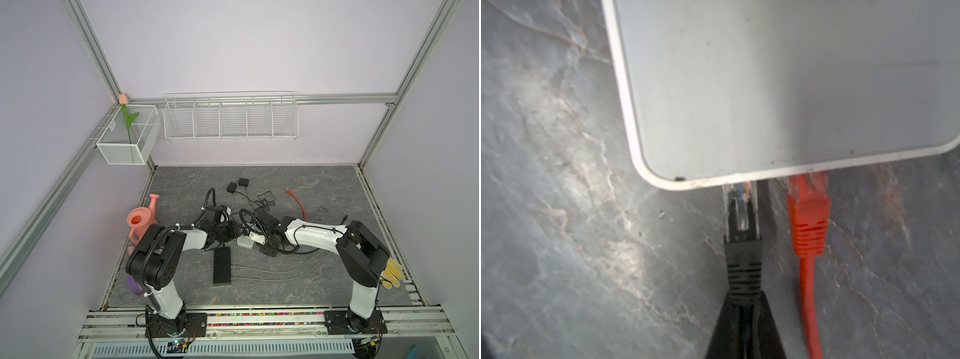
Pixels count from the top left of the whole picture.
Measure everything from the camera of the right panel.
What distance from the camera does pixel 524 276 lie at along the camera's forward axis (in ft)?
0.30

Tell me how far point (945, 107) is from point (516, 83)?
5.41 inches

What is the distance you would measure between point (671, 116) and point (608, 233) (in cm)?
5.0

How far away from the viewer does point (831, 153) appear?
0.243ft

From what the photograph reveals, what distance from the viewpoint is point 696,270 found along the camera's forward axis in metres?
0.10

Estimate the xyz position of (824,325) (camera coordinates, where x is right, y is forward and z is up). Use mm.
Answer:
(49, 107, -64)

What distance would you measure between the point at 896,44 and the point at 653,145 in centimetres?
7.9

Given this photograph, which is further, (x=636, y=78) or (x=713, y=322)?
(x=713, y=322)

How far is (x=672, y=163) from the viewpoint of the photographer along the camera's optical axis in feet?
0.23

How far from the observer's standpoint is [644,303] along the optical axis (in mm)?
98

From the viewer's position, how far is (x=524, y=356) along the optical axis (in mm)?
100

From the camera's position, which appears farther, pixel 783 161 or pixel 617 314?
pixel 617 314

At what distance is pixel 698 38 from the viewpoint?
0.07 metres

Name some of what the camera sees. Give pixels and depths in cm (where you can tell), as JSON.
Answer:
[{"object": "black plug", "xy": [742, 238]}, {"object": "orange plug", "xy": [808, 217]}, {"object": "switch", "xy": [795, 80], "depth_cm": 6.8}]

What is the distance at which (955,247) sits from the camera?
10.3cm

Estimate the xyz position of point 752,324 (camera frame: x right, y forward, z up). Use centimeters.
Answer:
(1.1, 7.9, -4.5)

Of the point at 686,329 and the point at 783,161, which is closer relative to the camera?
the point at 783,161

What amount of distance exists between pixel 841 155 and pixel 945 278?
0.10m
